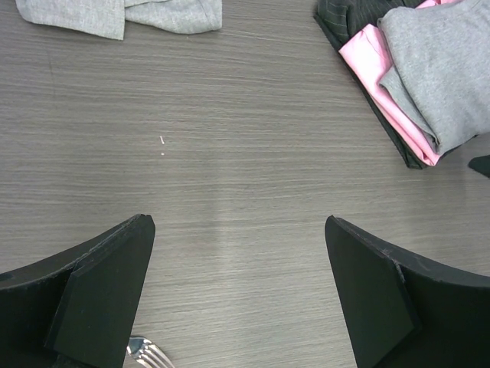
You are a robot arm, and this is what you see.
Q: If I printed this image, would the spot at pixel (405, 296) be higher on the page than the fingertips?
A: no
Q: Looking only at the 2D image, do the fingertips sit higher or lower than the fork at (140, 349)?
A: higher
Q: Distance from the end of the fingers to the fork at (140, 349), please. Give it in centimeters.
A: 26.5 centimeters
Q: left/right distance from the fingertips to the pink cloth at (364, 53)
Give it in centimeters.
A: 17.6 centimeters right
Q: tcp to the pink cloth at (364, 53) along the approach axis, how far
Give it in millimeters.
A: 334 millimeters
